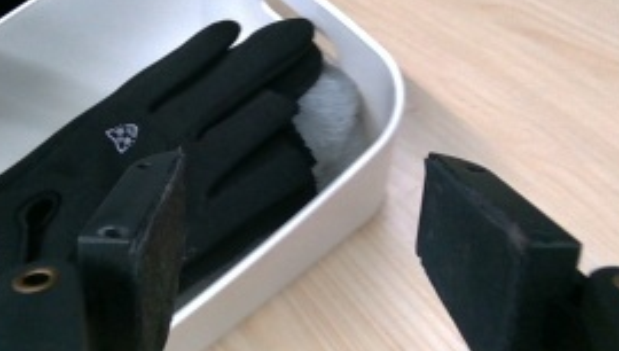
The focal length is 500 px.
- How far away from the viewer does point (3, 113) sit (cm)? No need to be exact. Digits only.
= 29
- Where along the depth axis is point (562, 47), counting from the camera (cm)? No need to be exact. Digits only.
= 32
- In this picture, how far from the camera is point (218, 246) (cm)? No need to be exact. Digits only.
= 20
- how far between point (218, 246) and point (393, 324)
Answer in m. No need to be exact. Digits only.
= 0.11
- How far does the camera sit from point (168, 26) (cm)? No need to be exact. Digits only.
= 33
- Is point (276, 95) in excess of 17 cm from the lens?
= yep
